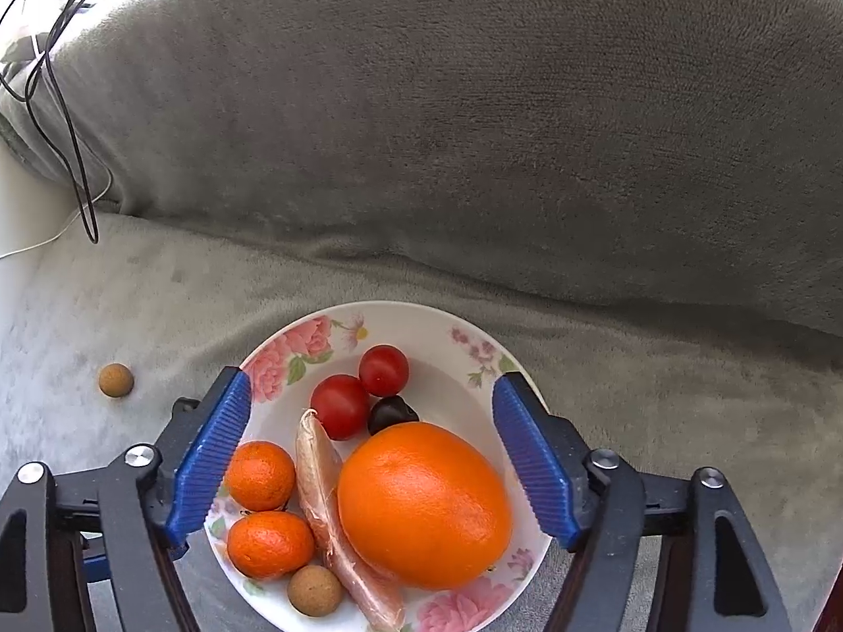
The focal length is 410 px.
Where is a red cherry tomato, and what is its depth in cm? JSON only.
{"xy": [382, 367], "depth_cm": 18.7}
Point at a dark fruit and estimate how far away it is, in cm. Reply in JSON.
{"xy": [390, 411], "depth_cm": 18.4}
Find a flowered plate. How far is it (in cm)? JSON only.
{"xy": [456, 364], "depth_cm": 18.7}
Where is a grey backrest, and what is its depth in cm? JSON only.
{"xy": [587, 84], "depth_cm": 10.2}
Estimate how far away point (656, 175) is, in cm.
11.6
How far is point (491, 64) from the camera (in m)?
0.113
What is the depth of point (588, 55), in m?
0.094
